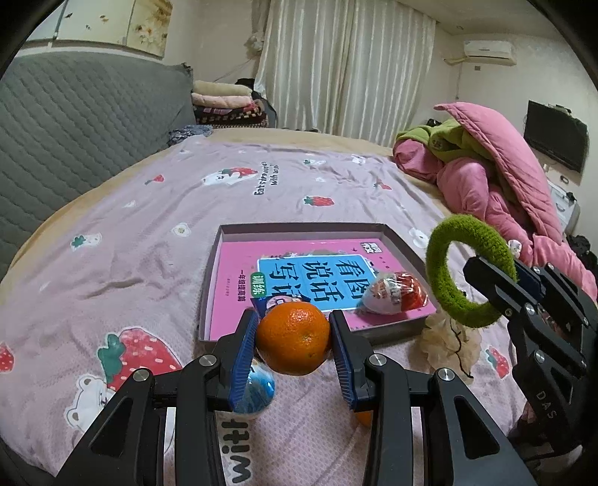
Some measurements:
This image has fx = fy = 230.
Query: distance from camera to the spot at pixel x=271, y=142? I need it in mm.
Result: 1080 millimeters.
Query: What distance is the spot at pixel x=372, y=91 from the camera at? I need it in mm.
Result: 2189 millimeters.
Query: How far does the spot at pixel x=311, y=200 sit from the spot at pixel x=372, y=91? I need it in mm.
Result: 2662 millimeters.
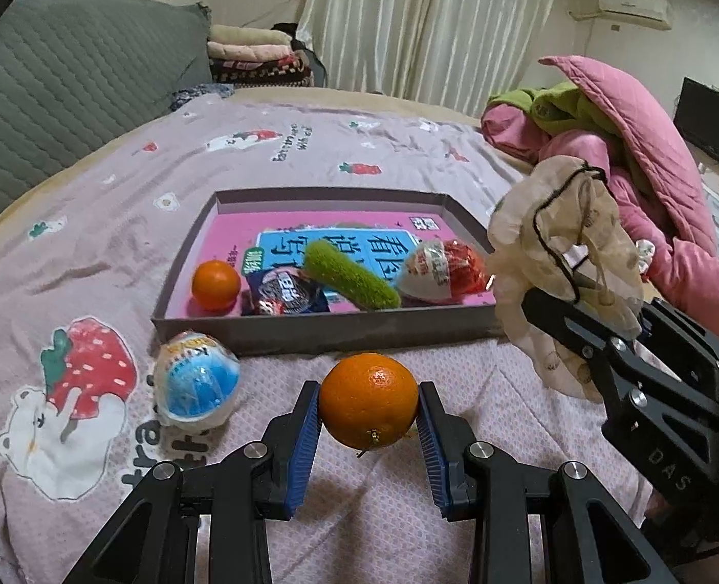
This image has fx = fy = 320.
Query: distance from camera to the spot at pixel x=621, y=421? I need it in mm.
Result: 71 millimeters.
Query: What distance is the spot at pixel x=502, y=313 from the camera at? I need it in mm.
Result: 138 millimeters.
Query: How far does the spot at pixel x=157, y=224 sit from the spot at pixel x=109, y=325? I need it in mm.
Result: 166 millimeters.
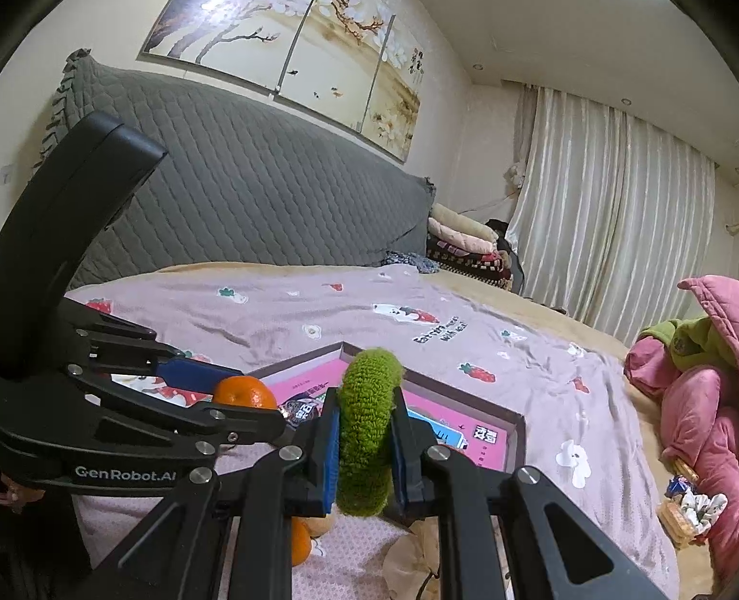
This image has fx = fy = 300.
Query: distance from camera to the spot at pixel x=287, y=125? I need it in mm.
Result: 902 millimeters.
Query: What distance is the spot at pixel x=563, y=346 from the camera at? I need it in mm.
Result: 772 millimeters.
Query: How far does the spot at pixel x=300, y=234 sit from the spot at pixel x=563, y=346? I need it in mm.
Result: 986 millimeters.
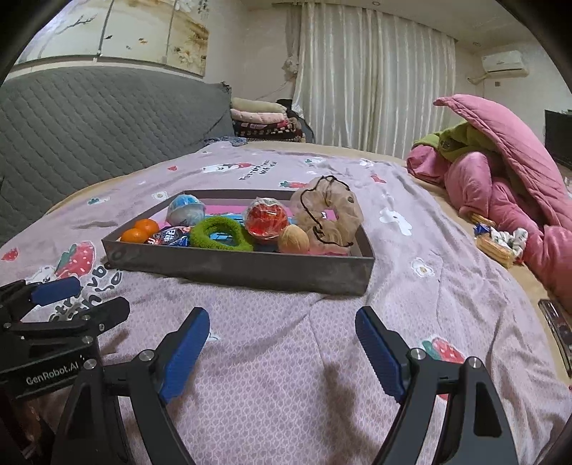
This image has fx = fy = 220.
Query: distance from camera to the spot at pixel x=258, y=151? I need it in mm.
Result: 983 millimeters.
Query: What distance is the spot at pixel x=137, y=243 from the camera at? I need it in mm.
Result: 207 millimeters.
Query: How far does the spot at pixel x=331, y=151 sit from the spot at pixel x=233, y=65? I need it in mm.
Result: 1873 millimeters.
